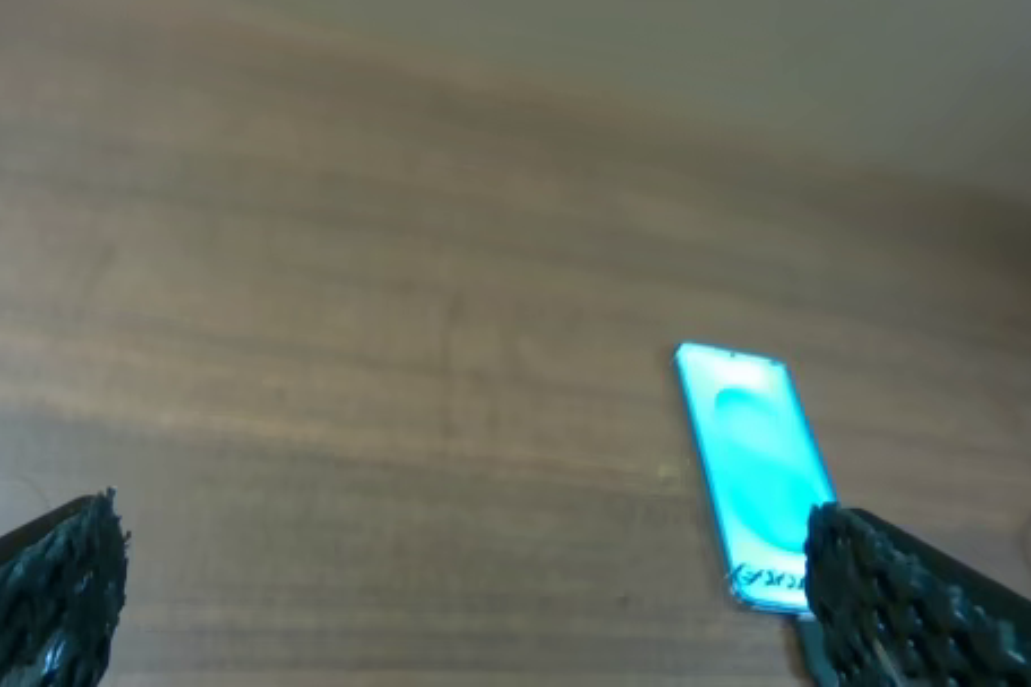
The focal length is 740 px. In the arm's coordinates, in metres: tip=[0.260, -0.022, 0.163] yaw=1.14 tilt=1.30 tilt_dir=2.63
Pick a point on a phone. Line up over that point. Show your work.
Phone: at (767, 480)
Spot straight below the gripper: below the image
Error right in the image ≈ 0.198 m
Error up in the image ≈ 0.153 m
Image right, in the arm's axes = (cos(yaw), sin(yaw)) = (cos(1.14), sin(1.14)) = (0.418, 0.909)
Image up, in the arm's axes = (-sin(yaw), cos(yaw)) = (-0.909, 0.418)
Move = error right × image right + error up × image up = 0.198 × (0.418, 0.909) + 0.153 × (-0.909, 0.418) = (-0.056, 0.244) m
Target = tip + move = (0.260, -0.022) + (-0.056, 0.244) = (0.204, 0.222) m
Distance to move = √((-0.056)² + 0.244²) = 0.250 m
Lined up before moving (within 0.02 m)? 0.250 ≥ 0.02, so no
